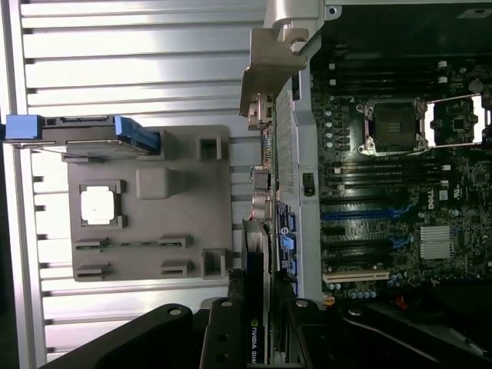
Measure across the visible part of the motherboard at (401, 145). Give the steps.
Real span: about 30.1 cm
Endpoints: (401, 64), (401, 287)
Span in pixels = 287 - 64 = 223 px
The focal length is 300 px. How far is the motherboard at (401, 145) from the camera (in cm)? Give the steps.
Distance from the camera = focal length * real span / span in pixels = 300 * 30.1 / 223 = 40.5 cm
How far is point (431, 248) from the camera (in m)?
0.409
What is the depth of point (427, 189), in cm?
41.0
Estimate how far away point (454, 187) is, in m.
0.412
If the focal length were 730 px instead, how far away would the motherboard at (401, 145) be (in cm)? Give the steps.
Distance from the camera = focal length * real span / span in pixels = 730 * 30.1 / 223 = 98.5 cm
